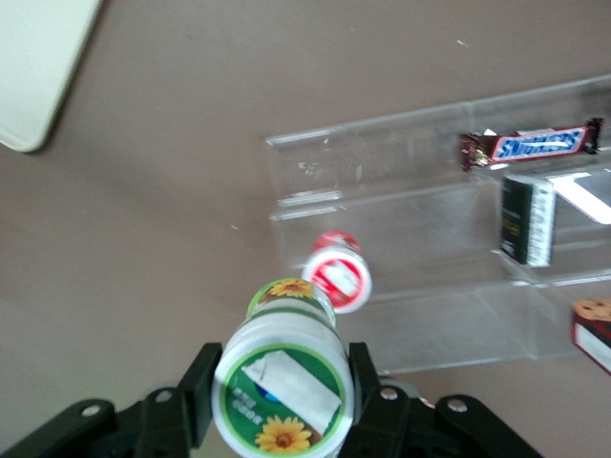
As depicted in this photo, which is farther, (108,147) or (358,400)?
(108,147)

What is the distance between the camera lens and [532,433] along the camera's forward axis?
0.519 m

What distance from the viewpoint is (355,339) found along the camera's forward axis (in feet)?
1.132

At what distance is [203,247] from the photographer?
490mm

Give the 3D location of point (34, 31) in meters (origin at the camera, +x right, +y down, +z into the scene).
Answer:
(-0.333, -0.239, 0.441)

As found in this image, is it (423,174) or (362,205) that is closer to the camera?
(362,205)

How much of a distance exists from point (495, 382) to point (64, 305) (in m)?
0.620

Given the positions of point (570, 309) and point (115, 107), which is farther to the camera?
point (115, 107)

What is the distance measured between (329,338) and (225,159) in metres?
0.365

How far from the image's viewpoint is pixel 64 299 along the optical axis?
0.523 m

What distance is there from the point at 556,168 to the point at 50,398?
0.769 m

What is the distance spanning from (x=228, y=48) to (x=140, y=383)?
48.4 cm

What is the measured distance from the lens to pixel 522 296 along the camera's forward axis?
323mm

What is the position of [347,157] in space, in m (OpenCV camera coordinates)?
(0.045, -0.088, 0.450)

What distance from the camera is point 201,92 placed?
44.5 cm

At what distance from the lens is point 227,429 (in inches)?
5.22

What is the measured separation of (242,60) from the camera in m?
0.434

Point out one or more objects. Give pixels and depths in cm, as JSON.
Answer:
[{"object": "green gum", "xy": [282, 382], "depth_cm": 13.1}]
